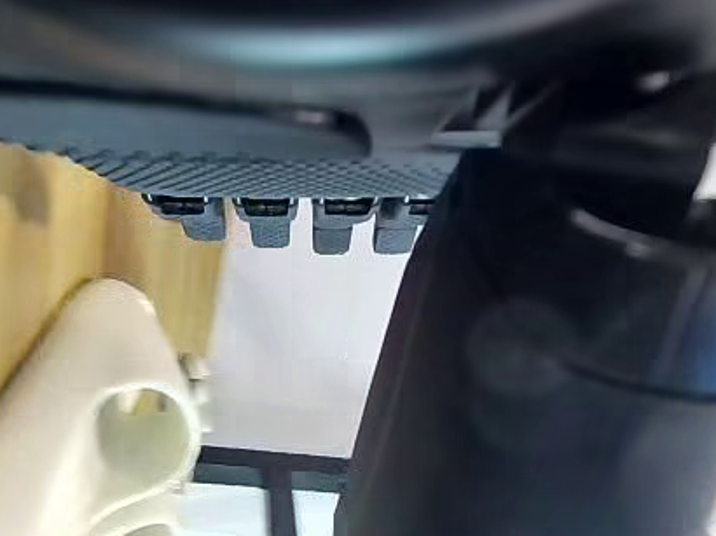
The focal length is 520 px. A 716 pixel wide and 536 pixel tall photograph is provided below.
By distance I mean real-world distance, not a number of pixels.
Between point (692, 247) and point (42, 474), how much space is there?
6.51 inches

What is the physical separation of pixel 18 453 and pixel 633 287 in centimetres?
16.4

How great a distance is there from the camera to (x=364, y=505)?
64 mm

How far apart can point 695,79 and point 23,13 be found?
0.062 meters

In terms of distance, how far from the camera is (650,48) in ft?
0.161

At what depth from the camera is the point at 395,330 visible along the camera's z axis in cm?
6.6

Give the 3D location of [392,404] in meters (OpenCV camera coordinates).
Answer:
(0.004, 0.016, 0.061)

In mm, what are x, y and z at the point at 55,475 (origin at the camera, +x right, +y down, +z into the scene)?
(-91, 62, 145)

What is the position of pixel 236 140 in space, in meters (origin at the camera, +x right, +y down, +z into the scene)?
(-0.015, -0.016, 0.065)

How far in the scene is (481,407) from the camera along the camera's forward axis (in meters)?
0.050

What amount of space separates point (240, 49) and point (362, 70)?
0.45 inches

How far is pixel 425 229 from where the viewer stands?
0.199 ft

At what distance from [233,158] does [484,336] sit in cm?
4.1

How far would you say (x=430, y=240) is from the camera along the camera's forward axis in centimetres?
5.8

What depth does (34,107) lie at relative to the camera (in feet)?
0.186

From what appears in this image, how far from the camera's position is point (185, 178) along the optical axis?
0.257ft

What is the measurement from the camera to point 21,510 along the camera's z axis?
13.2 cm

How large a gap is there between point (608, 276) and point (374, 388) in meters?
0.035
